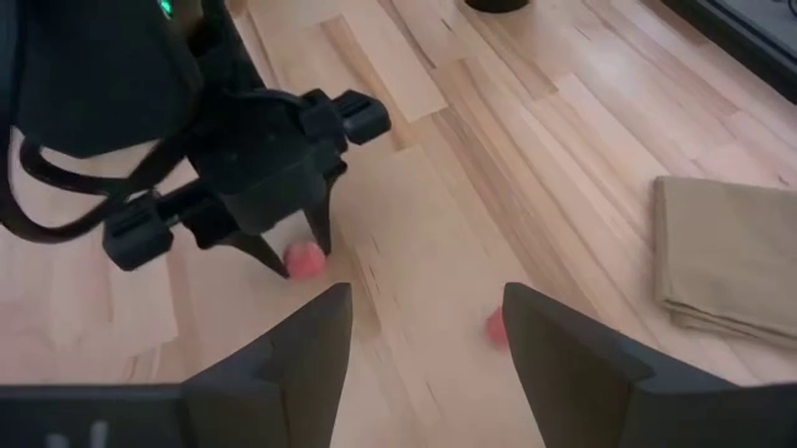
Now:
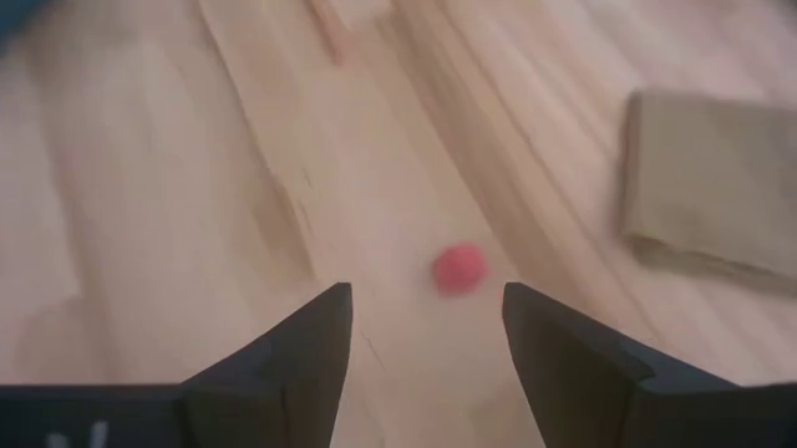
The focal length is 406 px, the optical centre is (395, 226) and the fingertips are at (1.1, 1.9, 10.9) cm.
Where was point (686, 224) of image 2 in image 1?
[713, 289]
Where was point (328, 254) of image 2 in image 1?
[395, 313]
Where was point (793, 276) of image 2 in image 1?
out of view
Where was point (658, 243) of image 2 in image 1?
[689, 308]
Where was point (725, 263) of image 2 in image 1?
[752, 327]
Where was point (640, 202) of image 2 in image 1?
[670, 268]
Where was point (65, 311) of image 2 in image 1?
[166, 352]
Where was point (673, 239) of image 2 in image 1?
[701, 304]
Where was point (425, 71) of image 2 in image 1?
[475, 158]
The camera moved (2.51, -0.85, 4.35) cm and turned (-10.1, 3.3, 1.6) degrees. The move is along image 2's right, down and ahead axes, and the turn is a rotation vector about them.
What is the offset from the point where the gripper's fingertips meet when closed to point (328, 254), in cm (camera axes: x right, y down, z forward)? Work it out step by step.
Same point in image 1: (395, 313)
Lens distortion: small
Without the rotation = (395, 313) rotated by (10.1, -3.3, -1.6) degrees = (373, 240)
Shift in x = 373 - 328 = 45 px
Pixels from centre = 373 - 395 = -22 px
Depth = (focal length · move right - pixels from centre · move ahead) / shift = (406 · 2.51 - (-22) · 4.35) / 45 = (1019.06 - (-95.7)) / 45 = 1114.76 / 45 = 24.8 cm
Right of the camera = (x - centre x) · depth / focal length = (328 - 395) · 24.8 / 406 = -4.1 cm
Down from the camera = (y - centre y) · depth / focal length = (254 - 226) · 24.8 / 406 = 1.7 cm
From the fingertips = (right, down, depth) - fingertips = (-4.1, 1.7, 24.8) - (1.1, 1.9, 10.9) = (-5.2, -0.2, 13.9) cm
Is that point where the fingertips would close? no
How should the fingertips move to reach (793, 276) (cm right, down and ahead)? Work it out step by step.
Same point in image 1: out of view, so can't triangulate
Depth by eye ≈ 22.1 cm
Right of the camera ≈ 22.0 cm
Down from the camera ≈ 2.8 cm
From the fingertips = (right, down, depth) - fingertips = (22.0, 2.8, 22.1) - (1.1, 1.9, 10.9) = (20.9, 0.9, 11.2) cm
Is that point where the fingertips would close? no
